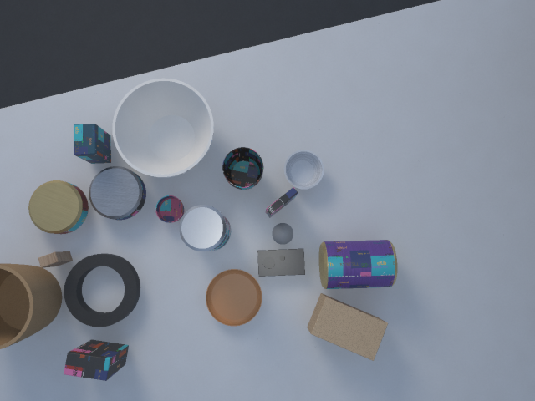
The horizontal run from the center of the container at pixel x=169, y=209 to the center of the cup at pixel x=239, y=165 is 13.4 centimetres.
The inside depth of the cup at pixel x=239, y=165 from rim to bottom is 6.8 centimetres.
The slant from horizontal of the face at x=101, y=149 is 90 deg.
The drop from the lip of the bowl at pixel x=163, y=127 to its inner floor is 7.1 centimetres.
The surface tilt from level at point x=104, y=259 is 1 deg.
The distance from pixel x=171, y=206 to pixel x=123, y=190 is 8.2 centimetres.
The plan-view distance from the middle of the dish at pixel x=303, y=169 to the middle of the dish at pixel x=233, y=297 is 23.5 centimetres.
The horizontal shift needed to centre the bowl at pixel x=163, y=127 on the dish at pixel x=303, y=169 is 22.6 centimetres.
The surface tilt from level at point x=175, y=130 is 0 deg.
